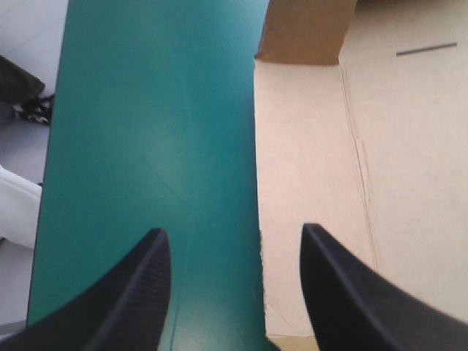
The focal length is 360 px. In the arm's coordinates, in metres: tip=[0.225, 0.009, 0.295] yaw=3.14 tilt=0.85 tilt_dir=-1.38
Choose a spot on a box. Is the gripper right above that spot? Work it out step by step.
Box: at (366, 145)
Spot straight below the gripper: (290, 305)
Gap right in the image ≈ 0.090 m
Gap up in the image ≈ 0.146 m
Image right, in the arm's axes = (cos(yaw), sin(yaw)) = (cos(3.14), sin(3.14)) = (-1.000, 0.002)
Image up, in the arm's axes = (-sin(yaw), cos(yaw)) = (-0.002, -1.000)
Move = gap right × image right + gap up × image up = 0.090 × (-1.000, 0.002) + 0.146 × (-0.002, -1.000) = (-0.090, -0.146) m
New position = tip + move = (0.225, 0.009) + (-0.090, -0.146) = (0.135, -0.137) m
Distance to move = √((-0.090)² + (-0.146)²) = 0.172 m
Lined up (within 0.02 m)? 0.172 ≥ 0.02, so no
